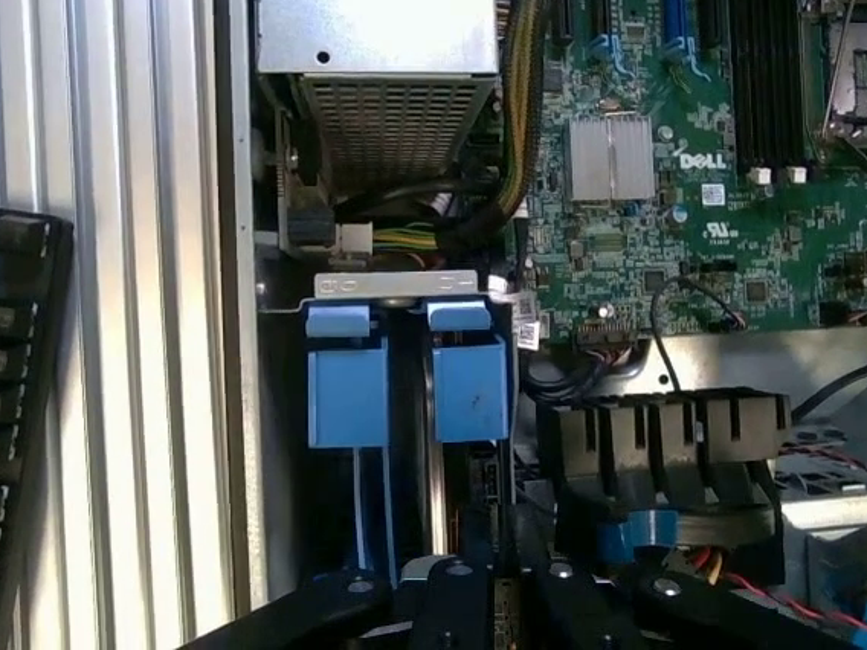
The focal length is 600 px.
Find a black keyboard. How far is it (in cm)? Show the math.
Location: (14, 252)
Endpoints: (17, 212), (17, 586)
Size in the image = 586 − 212 = 374 px
Real size ≈ 17.7 cm
Distance = focal length × real size / size in the image = 600 × 17.7 / 374 = 28.4 cm
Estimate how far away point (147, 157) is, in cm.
30.6
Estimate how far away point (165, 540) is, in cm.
30.7
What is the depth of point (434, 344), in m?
0.167
